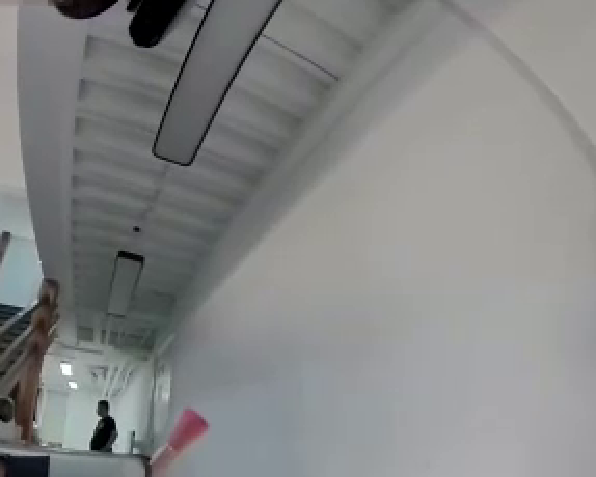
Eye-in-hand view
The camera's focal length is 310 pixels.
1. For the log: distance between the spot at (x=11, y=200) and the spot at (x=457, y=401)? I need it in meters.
5.166 meters
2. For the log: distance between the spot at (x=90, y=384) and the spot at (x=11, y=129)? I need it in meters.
3.660 meters
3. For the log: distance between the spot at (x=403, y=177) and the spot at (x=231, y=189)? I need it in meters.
1.403 meters
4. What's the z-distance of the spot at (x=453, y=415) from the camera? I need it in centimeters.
62.4 centimeters
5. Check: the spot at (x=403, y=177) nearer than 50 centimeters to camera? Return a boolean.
false
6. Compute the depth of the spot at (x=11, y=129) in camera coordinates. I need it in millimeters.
2663 millimeters
